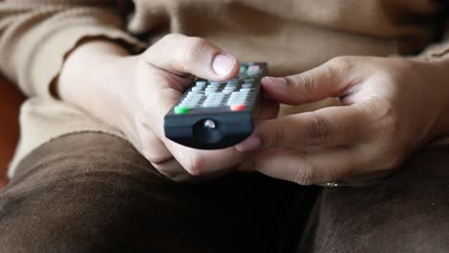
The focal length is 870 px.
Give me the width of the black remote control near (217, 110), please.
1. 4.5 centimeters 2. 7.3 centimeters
1

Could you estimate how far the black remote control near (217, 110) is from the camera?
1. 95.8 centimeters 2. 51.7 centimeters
2

